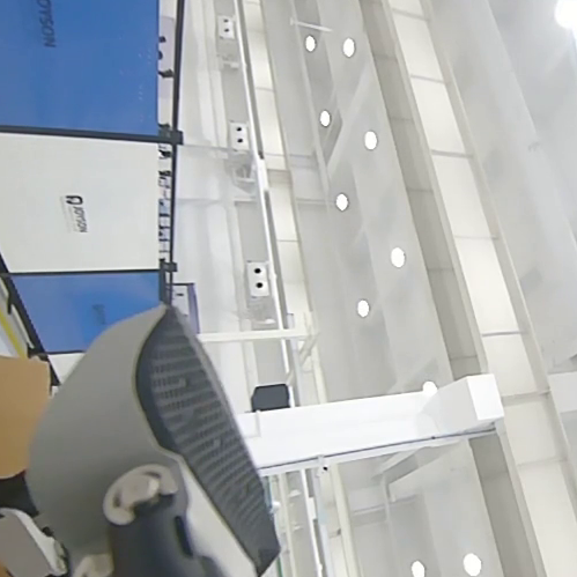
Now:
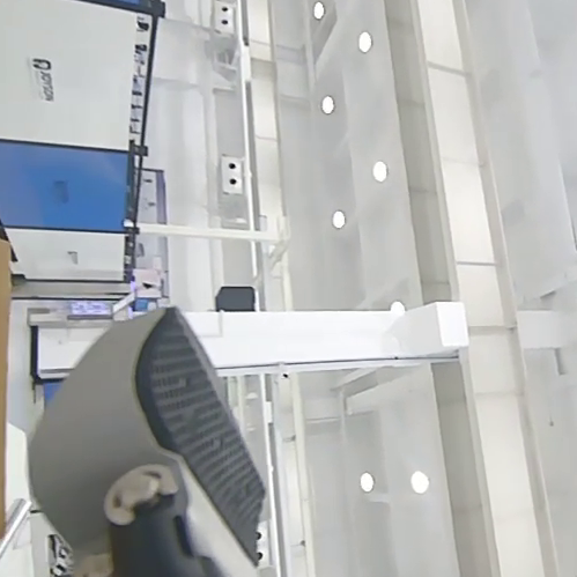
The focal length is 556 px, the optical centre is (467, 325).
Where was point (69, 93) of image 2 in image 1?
[101, 222]
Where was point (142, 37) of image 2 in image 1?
[165, 164]
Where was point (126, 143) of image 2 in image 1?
[157, 262]
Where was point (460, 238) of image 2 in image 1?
[482, 311]
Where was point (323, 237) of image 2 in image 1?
[350, 327]
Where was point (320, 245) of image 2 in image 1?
[348, 335]
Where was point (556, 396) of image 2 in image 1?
out of view
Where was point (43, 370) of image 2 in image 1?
hidden
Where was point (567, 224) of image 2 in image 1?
out of view
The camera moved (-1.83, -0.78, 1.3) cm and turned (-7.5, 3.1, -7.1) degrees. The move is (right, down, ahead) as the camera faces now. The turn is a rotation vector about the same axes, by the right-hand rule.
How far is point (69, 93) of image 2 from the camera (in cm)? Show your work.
In image 1: (101, 222)
Lens distortion: too large to triangulate
Depth by eye: about 295.3 cm
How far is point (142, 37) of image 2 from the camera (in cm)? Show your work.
In image 1: (165, 164)
Lens distortion: too large to triangulate
Depth by eye: about 268.7 cm
